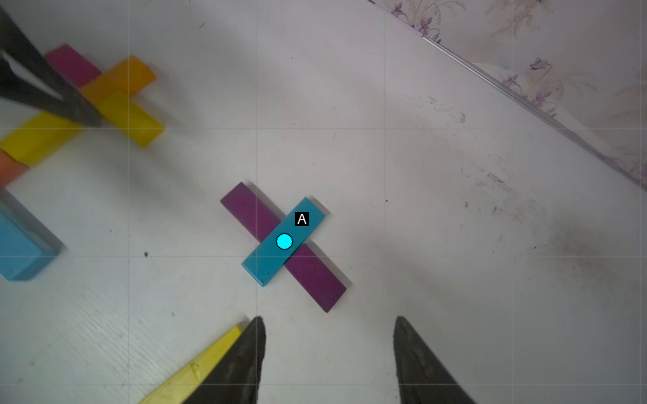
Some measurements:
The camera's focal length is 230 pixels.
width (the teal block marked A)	3.0 centimeters.
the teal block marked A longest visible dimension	8.9 centimeters.
